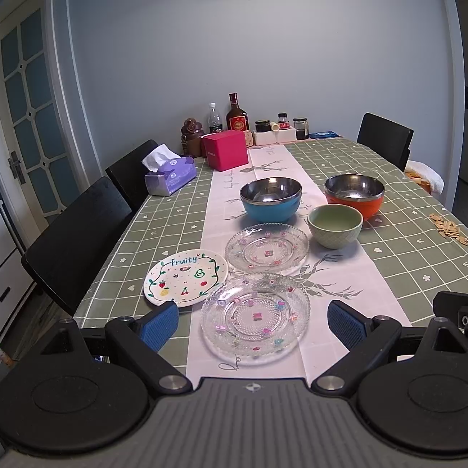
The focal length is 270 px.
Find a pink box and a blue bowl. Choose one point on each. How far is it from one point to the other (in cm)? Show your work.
Pink box: at (226, 150), depth ≈ 88.5 cm
Blue bowl: at (278, 205), depth ≈ 50.5 cm
Offset across the image ≈ 28.2 cm
Depth offset = 88.5 − 50.5 = 38.0 cm
Distance = √(offset across the image² + depth offset²) = √(28.2² + 38.0²) = 47.3 cm
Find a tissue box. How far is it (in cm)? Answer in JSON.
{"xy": [176, 172], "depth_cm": 79.8}
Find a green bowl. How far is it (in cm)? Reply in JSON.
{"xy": [328, 231], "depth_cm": 41.9}
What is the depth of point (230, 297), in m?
0.399
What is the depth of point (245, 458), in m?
0.037
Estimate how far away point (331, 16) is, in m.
0.904
